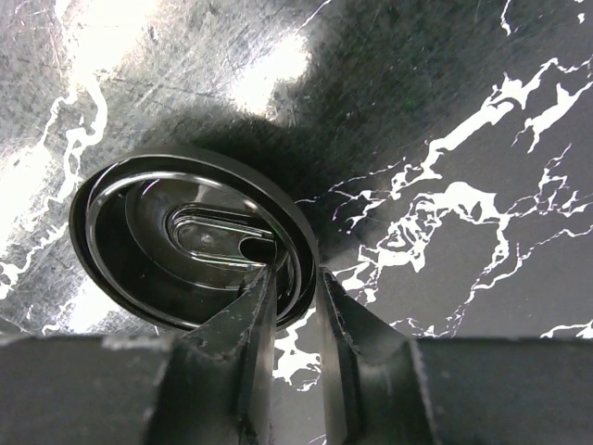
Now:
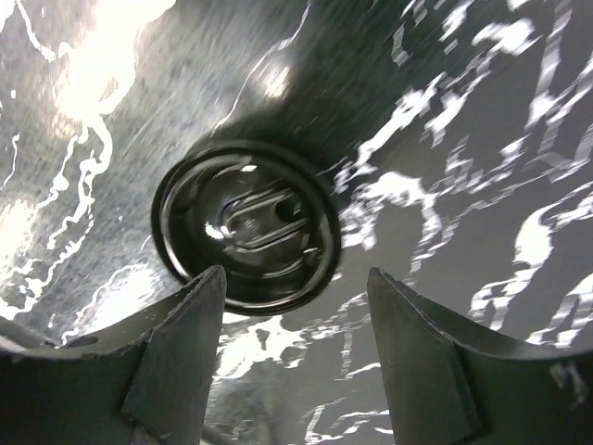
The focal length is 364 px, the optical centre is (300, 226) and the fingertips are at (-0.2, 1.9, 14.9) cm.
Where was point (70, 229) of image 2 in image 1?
[53, 211]
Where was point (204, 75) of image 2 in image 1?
[233, 29]
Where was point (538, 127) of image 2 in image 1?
out of view
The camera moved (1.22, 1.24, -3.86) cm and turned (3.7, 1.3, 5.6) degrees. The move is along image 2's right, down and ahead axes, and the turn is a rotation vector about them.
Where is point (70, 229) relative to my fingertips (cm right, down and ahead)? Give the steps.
Match in image 1: (53, 211)
Lens distortion: small
With the camera's turn undone = (53, 211) rotated by (-3.7, -1.3, -5.6) degrees = (41, 259)
Parallax in y = 259 - 229 = 30 px
Pixels from centre = 259 - 226 = 33 px
Depth = (focal length * move down - pixels from centre * move ahead) / parallax = (364 * 1.24 - 33 * (-3.86)) / 30 = (451.36 - (-127.38)) / 30 = 578.74 / 30 = 19.3 cm
Right of the camera = (x - centre x) * depth / focal length = (70 - 300) * 19.3 / 364 = -12.2 cm
Down from the camera = (y - centre y) * depth / focal length = (229 - 226) * 19.3 / 364 = 0.2 cm
Offset = (right, down, depth) - fingertips = (-12.2, 0.2, 19.3) - (-0.2, 1.9, 14.9) = (-12.0, -1.7, 4.4) cm
Between the fingers? no
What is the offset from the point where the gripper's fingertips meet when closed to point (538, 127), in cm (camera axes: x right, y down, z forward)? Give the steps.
Match in image 1: out of view, so can't triangulate
Depth by eye ≈ 16.6 cm
Right of the camera ≈ 11.0 cm
Down from the camera ≈ -4.6 cm
Offset = (right, down, depth) - fingertips = (11.0, -4.6, 16.6) - (-0.2, 1.9, 14.9) = (11.2, -6.5, 1.7) cm
Between the fingers? no
